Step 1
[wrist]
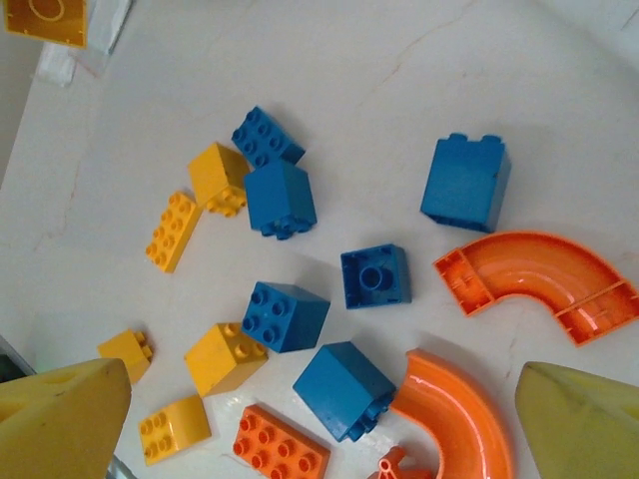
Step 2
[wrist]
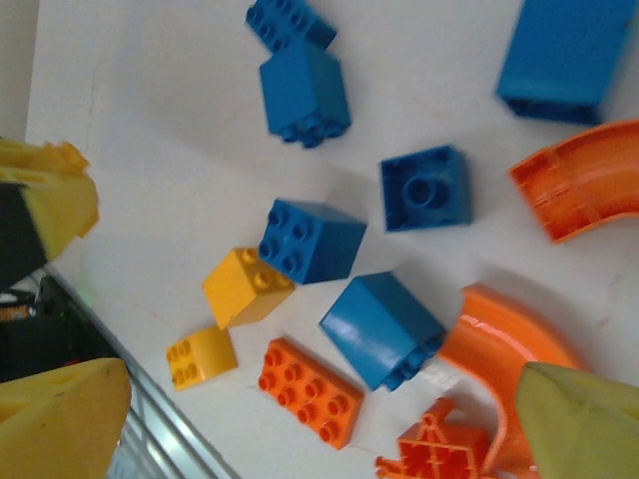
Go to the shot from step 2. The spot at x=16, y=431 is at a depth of 6.2 cm.
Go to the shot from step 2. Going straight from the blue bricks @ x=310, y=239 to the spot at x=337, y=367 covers 8.0 cm.
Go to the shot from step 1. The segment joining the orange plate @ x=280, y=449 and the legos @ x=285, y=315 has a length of 8.8 cm.
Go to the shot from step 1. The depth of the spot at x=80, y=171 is 43.7 cm.
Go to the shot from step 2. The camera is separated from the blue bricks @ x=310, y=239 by 17.5 cm.
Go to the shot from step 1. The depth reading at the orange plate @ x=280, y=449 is 23.7 cm.
